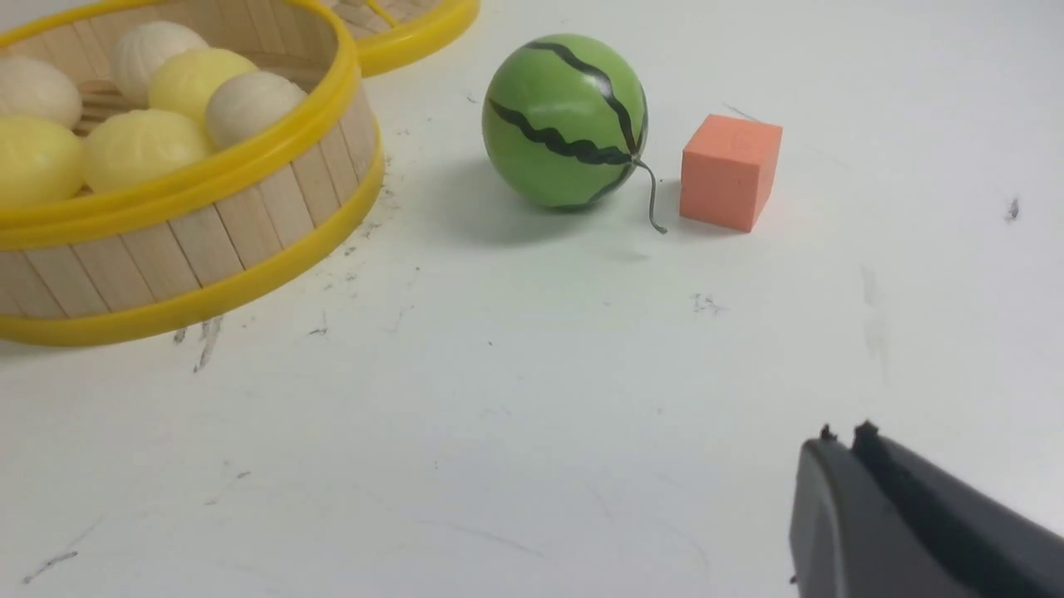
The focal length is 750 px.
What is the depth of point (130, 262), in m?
0.304
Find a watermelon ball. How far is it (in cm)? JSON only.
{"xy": [563, 119], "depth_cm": 31.8}
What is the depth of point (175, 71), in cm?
37.0
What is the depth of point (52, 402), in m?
0.307
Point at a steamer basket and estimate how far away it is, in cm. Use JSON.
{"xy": [135, 260], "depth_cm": 30.4}
